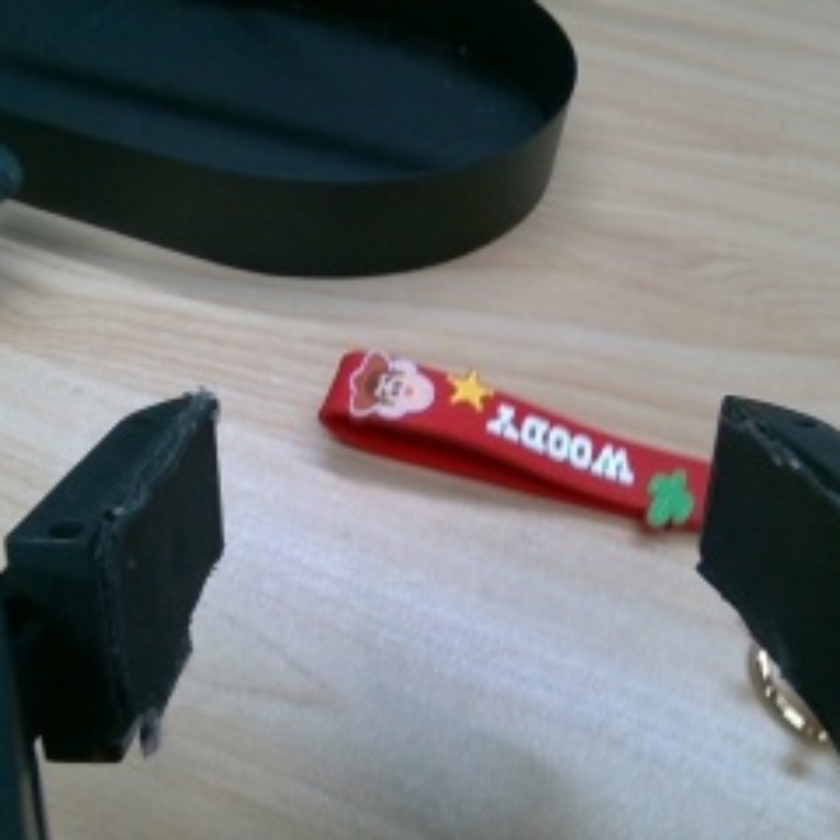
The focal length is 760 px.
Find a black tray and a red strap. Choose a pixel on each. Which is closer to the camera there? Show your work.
Black tray: at (295, 138), depth ~ 24.2 cm
Red strap: at (411, 411), depth ~ 15.6 cm
Depths: 15.6 < 24.2
Closer to the camera: red strap
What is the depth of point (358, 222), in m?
0.190
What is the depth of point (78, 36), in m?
0.275
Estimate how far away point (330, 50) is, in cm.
28.1
